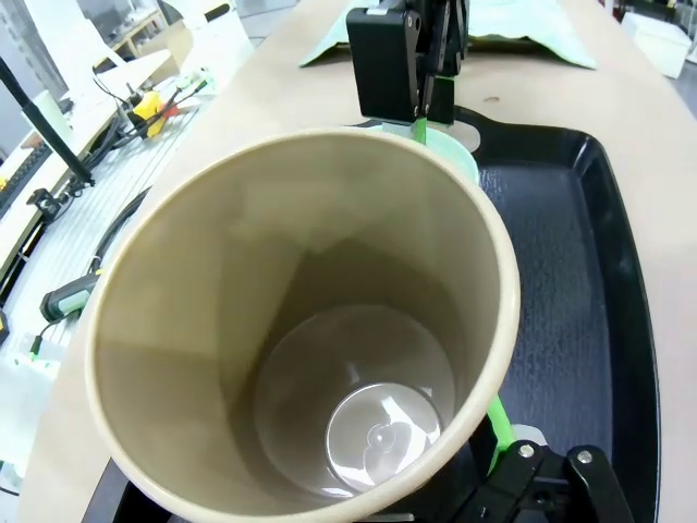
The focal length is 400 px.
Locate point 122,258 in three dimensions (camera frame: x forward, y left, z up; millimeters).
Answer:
(95, 63, 3)

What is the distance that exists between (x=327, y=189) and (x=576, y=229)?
20.9 cm

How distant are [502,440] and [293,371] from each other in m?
0.09

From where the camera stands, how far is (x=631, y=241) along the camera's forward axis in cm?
20.6

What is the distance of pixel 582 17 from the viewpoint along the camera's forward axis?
45.3 centimetres

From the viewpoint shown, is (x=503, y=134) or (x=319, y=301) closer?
(x=319, y=301)

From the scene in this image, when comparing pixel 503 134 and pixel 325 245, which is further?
pixel 503 134

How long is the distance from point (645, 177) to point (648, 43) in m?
2.37

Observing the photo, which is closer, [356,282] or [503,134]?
[356,282]

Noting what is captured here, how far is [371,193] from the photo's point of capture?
11.9 cm

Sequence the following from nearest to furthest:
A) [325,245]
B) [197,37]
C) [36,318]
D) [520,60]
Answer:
[325,245] < [520,60] < [36,318] < [197,37]

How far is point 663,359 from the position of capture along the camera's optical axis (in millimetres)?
184

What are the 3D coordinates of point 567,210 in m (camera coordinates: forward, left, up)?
(0.258, -0.157, 0.044)

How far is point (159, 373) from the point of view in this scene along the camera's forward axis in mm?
100

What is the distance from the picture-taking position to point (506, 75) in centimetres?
37.7

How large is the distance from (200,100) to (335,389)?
2.732 ft

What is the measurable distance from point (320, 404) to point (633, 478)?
166 millimetres

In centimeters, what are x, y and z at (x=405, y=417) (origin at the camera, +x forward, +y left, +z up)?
(14.9, -2.1, -5.9)

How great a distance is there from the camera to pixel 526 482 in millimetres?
79

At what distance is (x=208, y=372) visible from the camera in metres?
0.12

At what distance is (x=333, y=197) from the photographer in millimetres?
124

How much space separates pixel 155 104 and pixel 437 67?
78.1 cm

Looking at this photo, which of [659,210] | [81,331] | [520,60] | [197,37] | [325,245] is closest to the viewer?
[325,245]
